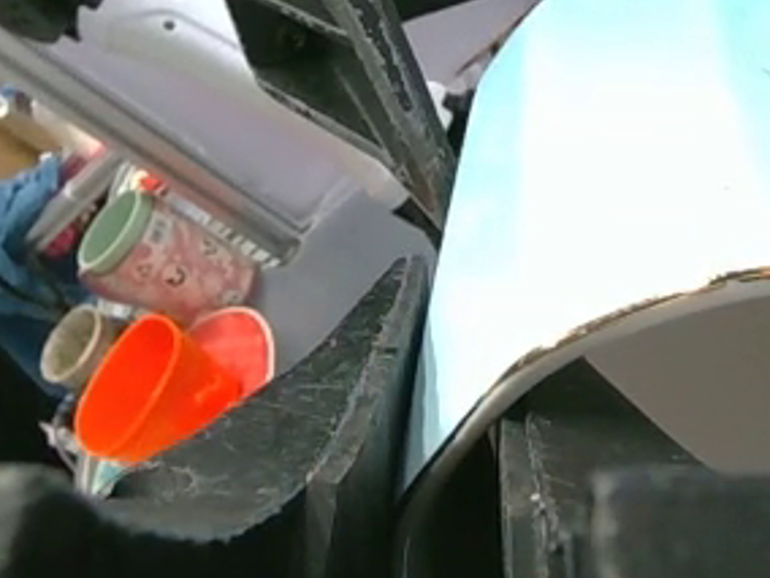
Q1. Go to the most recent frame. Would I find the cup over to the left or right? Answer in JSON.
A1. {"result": "left"}

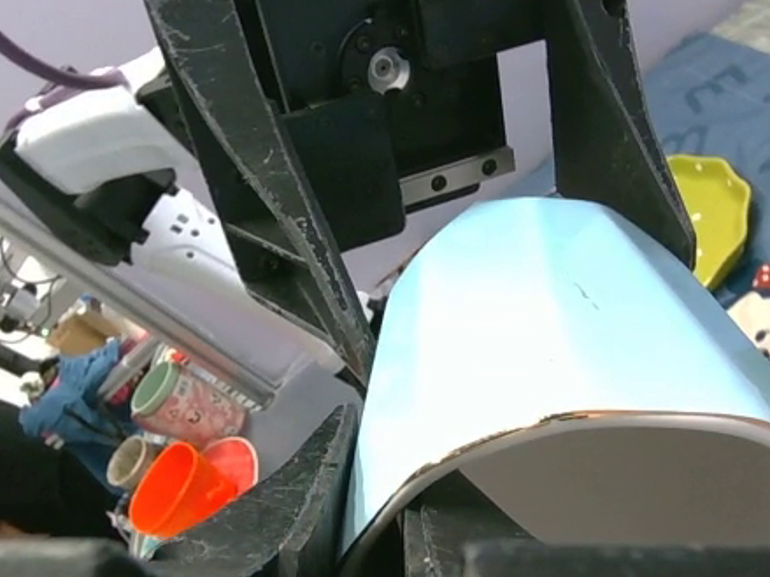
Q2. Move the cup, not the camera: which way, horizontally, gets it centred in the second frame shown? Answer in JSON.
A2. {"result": "right"}

